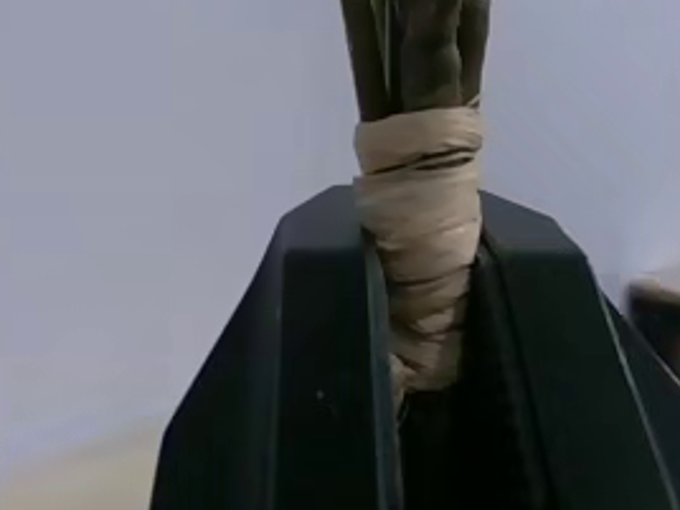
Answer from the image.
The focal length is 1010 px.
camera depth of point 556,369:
2.6 inches.
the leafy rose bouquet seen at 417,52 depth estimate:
3.0 inches.
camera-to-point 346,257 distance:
2.8 inches.
